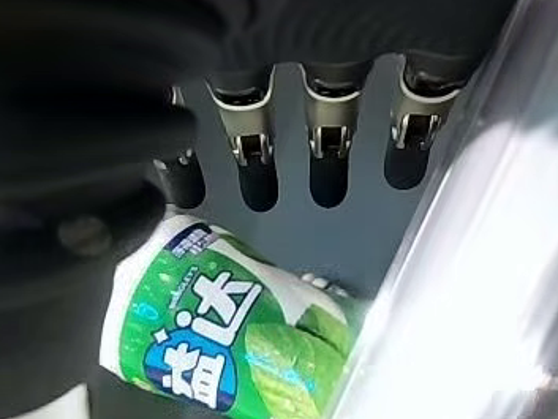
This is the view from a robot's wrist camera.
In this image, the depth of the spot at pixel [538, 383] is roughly 10.5 centimeters.
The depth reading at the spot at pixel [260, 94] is 14.4 centimeters.
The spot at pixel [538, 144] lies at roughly 7.9 centimeters from the camera.
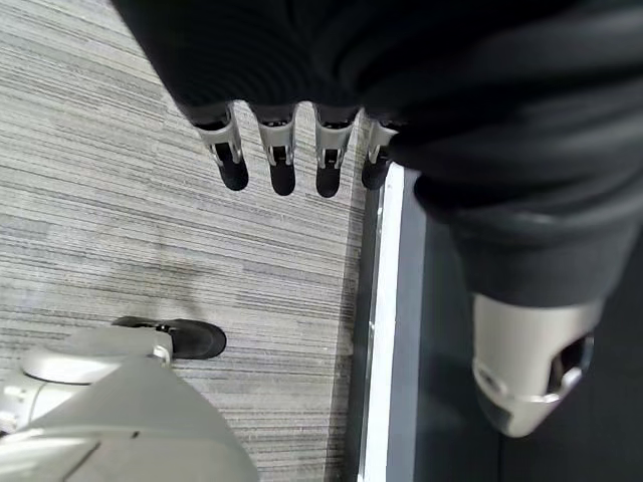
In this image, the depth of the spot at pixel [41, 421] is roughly 12.2 centimeters.
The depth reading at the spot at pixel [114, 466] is 10.1 centimeters.
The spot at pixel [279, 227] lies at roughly 70.3 centimeters from the camera.
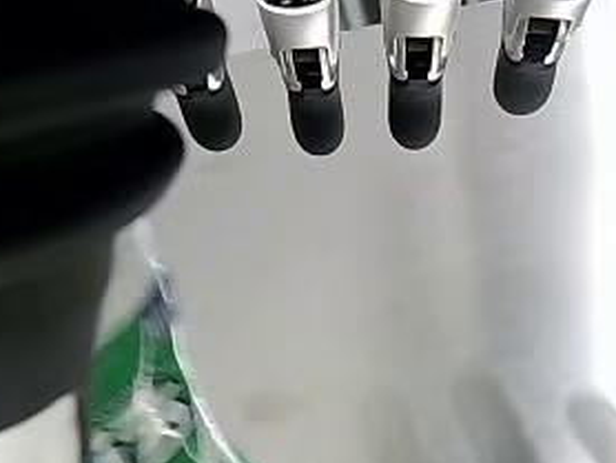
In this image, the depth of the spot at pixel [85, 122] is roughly 5.2 centimeters.
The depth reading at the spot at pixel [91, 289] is 6.1 centimeters.
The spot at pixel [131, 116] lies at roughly 5.6 centimeters from the camera.
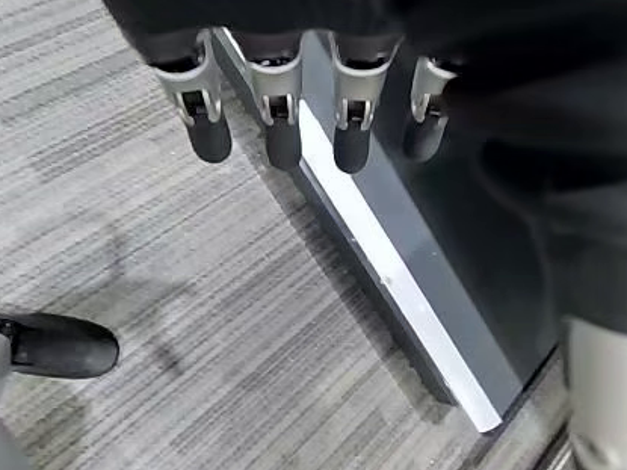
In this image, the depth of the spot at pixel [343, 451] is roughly 70.3 centimeters.
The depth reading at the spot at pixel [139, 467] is 59.2 centimeters.
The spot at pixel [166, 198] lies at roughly 65.5 centimeters from the camera.
